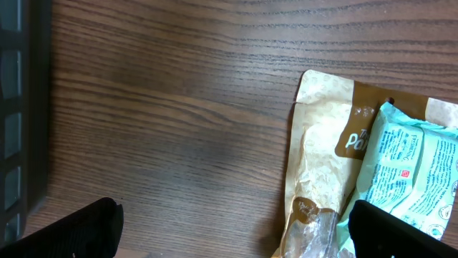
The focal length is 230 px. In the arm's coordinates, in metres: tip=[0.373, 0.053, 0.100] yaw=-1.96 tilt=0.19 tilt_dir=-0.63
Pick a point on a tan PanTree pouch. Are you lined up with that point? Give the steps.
Tan PanTree pouch: pixel (339, 103)
Spot straight below the gripper: (222, 135)
Gap right in the picture ≈ 0.095 m
Gap up in the picture ≈ 0.029 m
Picture right, in the arm's axes = (cos(yaw), sin(yaw)) = (cos(-1.96), sin(-1.96)) = (-0.379, -0.925)
Picture up, in the arm's axes = (-sin(yaw), cos(yaw)) = (0.925, -0.379)
Move = gap right × picture right + gap up × picture up = 0.095 × (-0.379, -0.925) + 0.029 × (0.925, -0.379) = (-0.009, -0.099) m
Target = tip + move = (0.373, 0.053) + (-0.009, -0.099) = (0.364, -0.046) m
Length of the move = √((-0.009)² + (-0.099)²) = 0.099 m
Lined up (within 0.02 m)? 0.099 ≥ 0.02, so no
